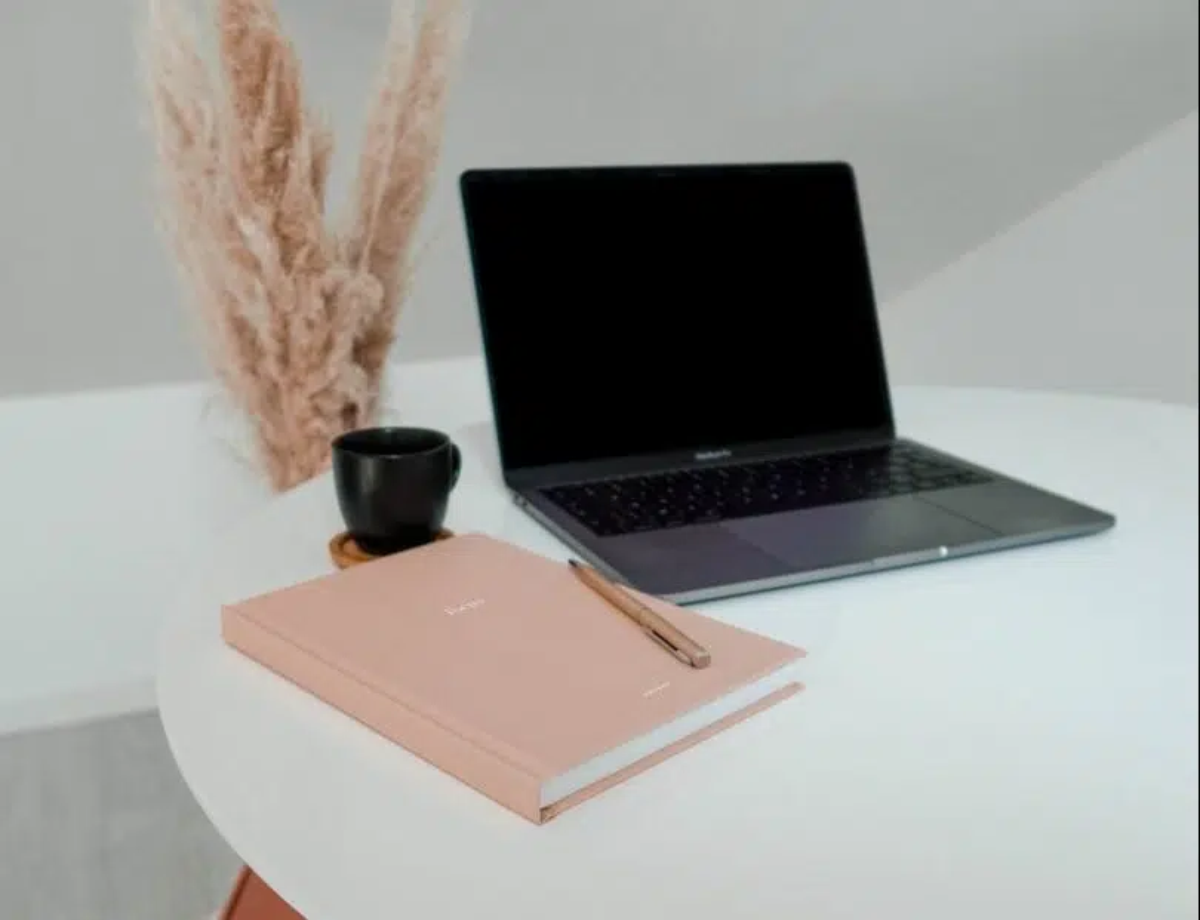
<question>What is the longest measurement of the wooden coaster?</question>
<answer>6.9 cm or so.</answer>
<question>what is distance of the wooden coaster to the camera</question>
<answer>Around 102.5 cm.</answer>
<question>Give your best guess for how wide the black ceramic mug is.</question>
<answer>Just about 7.4 cm.</answer>
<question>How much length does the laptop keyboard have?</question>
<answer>Somewhere around 28.0 cm.</answer>
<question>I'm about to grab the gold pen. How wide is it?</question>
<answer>Roughly 1.0 cm.</answer>
